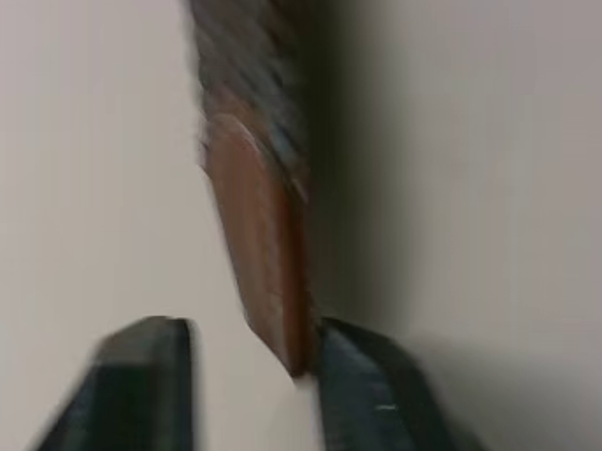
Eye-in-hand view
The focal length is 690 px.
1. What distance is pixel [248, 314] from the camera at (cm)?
Close to 9.4 centimeters.
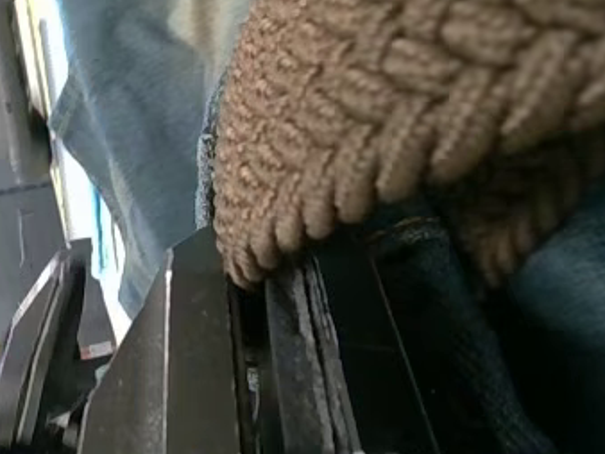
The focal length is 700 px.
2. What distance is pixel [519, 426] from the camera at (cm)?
Close to 8.5 centimeters.
